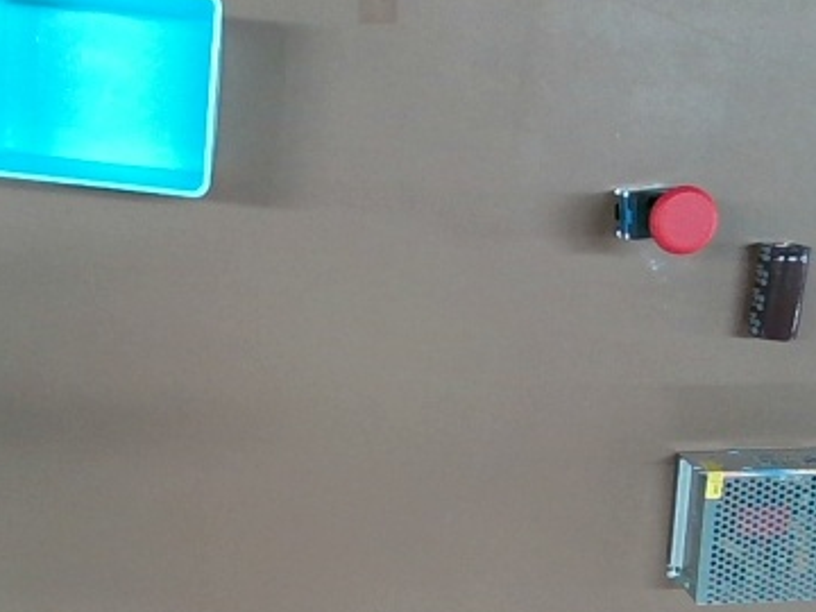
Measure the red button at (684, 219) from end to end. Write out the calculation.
Actual span ≈ 3.9 cm
Endpoints: (649, 219), (717, 219)
Span in the image = 717 − 649 = 68 px
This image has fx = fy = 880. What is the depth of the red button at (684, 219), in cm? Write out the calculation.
Depth = focal length × actual span / span in the image = 880 × 3.9 / 68 = 50.5 cm
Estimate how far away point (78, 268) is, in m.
0.57
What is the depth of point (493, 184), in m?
0.56
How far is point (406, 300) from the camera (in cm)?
57.9
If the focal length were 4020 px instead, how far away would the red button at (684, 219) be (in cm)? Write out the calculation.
Depth = focal length × actual span / span in the image = 4020 × 3.9 / 68 = 230.6 cm
